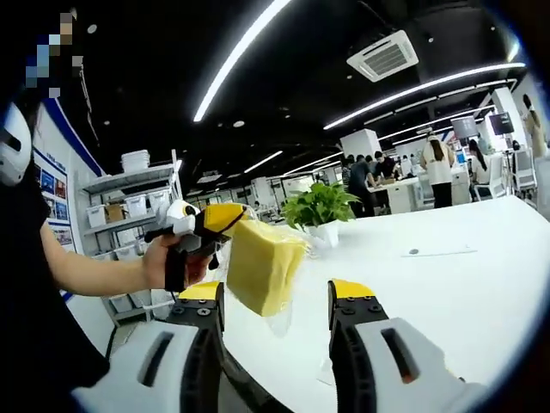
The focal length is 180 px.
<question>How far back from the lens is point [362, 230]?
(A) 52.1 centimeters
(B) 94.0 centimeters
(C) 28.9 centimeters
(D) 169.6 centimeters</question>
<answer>B</answer>
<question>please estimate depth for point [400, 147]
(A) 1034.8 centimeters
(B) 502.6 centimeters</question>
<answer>B</answer>
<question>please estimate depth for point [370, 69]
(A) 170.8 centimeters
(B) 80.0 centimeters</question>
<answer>A</answer>
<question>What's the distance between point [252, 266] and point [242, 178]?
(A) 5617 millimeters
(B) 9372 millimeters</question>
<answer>A</answer>
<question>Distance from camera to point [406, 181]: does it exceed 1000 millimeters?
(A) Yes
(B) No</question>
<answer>A</answer>
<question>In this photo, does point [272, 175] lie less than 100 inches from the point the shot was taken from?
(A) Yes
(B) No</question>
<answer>B</answer>
